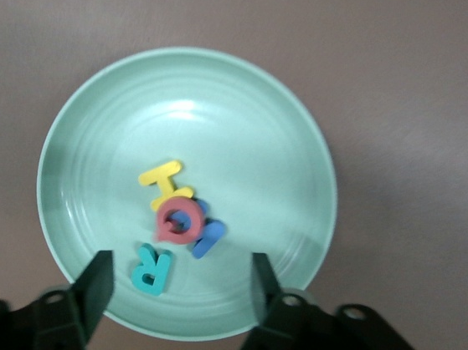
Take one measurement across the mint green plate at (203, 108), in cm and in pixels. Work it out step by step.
Real size ≈ 19.7 cm
Edge pixels: (68, 278), (301, 105)
Size in pixels = sqrt((301 - 68)^2 + (278 - 105)^2) = 290 px
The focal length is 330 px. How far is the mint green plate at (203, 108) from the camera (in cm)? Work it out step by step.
Depth = focal length * real size / size in pixels = 330 * 19.7 / 290 = 22.4 cm
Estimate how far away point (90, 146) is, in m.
0.231
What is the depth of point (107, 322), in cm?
26.3
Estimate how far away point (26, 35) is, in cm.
23.5
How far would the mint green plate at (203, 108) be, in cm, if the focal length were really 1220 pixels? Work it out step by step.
Depth = focal length * real size / size in pixels = 1220 * 19.7 / 290 = 82.9 cm
